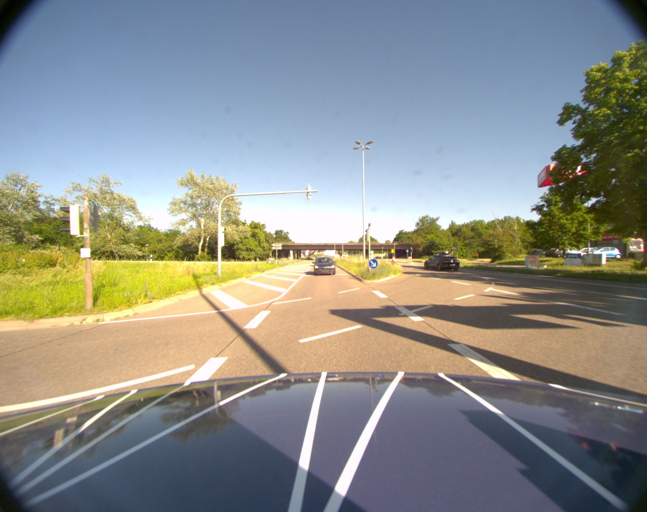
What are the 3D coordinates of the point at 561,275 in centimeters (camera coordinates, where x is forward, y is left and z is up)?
(1749, -1818, -134)

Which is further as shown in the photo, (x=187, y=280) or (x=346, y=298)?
(x=187, y=280)

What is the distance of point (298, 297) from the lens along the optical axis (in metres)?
8.95

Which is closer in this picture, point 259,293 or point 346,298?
point 346,298

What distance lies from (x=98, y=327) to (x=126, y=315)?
71 centimetres

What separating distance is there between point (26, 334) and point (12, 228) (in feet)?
118

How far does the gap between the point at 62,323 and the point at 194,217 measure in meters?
38.2

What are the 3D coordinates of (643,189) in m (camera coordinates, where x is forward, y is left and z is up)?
(14.31, -20.07, 4.34)

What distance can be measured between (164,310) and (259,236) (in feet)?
162

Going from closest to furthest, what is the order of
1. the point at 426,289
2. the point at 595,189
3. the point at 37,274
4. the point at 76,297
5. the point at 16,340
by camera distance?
the point at 16,340
the point at 76,297
the point at 426,289
the point at 37,274
the point at 595,189

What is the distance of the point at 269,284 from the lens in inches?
548

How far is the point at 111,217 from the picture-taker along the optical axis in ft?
101

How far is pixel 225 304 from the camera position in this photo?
26.7ft

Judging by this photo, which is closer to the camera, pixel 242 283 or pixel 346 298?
pixel 346 298

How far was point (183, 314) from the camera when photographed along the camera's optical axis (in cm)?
683

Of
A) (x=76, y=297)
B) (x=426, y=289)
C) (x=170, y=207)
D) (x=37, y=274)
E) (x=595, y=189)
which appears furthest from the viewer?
(x=170, y=207)

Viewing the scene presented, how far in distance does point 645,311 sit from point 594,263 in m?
23.5

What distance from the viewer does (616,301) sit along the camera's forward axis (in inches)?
310

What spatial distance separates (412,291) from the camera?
9.74 meters

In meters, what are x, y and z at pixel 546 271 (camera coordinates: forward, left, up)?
(19.64, -19.18, -1.14)

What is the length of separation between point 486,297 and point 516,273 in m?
17.4

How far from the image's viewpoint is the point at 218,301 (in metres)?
8.73

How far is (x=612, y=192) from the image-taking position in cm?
1779
